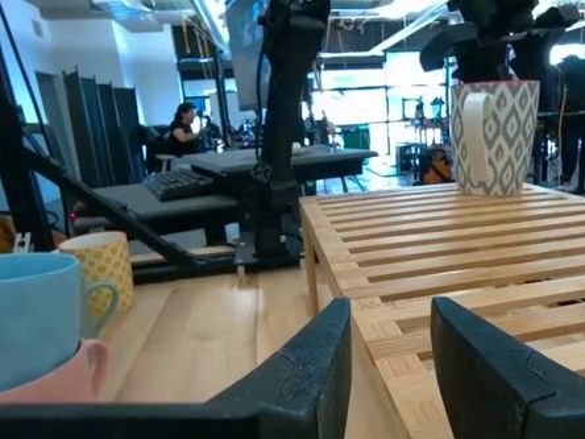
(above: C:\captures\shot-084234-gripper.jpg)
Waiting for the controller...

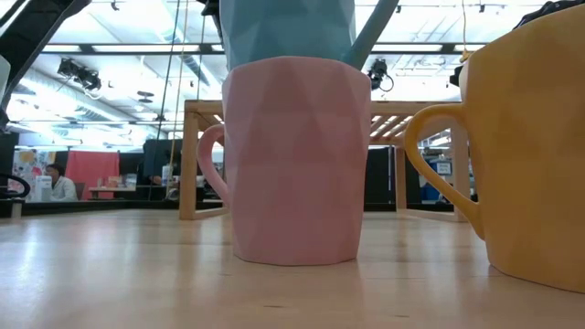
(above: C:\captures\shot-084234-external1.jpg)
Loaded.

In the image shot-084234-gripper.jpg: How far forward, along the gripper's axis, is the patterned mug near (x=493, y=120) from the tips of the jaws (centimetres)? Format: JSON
{"value_cm": 32.7}
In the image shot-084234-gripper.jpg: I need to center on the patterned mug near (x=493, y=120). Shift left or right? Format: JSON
{"value": "right"}
